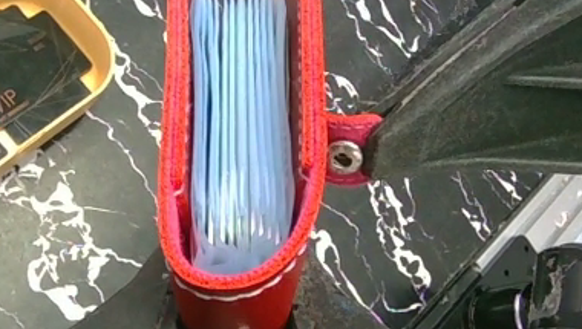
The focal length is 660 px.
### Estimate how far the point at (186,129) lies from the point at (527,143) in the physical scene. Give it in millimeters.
Best guess: 102 mm.

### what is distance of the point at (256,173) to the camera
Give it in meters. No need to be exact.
Roughly 0.09 m.

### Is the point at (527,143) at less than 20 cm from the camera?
Yes.

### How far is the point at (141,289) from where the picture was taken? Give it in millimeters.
103 mm.

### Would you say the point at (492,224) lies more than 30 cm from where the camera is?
Yes.

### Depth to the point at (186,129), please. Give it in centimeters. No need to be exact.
It's roughly 10 cm from the lens.

